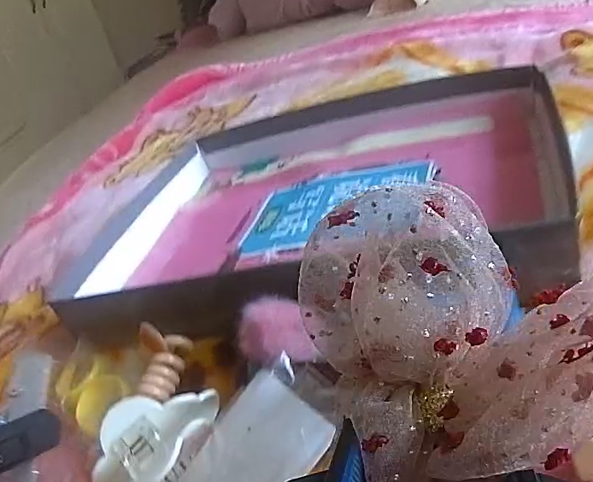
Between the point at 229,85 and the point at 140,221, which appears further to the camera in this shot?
the point at 229,85

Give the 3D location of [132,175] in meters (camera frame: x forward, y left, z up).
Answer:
(0.628, 0.206, 0.083)

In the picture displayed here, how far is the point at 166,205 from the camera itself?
0.429 meters

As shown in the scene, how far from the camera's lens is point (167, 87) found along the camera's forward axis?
89.6 cm

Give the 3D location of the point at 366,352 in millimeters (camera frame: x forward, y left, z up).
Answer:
(113, -15, -25)

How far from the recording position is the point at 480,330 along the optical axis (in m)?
0.105

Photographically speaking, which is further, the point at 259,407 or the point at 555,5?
the point at 555,5

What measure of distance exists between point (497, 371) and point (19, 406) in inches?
9.26

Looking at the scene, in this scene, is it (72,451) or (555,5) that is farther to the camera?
(555,5)

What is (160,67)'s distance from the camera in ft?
5.766

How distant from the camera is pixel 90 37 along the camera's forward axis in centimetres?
279.5

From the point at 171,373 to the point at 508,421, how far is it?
186 millimetres

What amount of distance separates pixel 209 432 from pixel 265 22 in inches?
58.84

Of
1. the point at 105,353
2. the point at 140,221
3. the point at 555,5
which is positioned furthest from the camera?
the point at 555,5

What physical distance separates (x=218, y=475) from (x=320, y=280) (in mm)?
99

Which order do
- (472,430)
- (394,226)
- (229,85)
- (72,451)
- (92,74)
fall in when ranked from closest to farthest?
(472,430), (394,226), (72,451), (229,85), (92,74)

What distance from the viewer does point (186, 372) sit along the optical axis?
10.11 inches

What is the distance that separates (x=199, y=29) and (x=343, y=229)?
2.075 meters

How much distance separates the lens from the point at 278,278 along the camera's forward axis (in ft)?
0.759

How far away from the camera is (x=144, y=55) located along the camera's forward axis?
9.414 feet

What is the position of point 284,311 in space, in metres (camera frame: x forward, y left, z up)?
(0.218, 0.005, -0.029)

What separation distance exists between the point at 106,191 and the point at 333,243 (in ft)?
1.824

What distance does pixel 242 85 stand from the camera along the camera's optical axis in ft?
2.453
